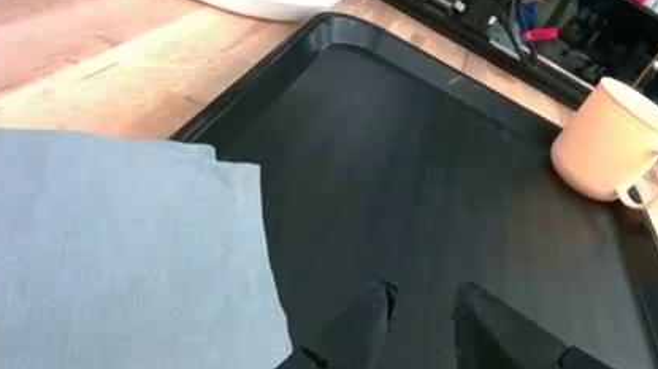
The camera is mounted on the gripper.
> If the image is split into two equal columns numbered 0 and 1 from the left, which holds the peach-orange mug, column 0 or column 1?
Column 1.
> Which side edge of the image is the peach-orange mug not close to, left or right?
Left.
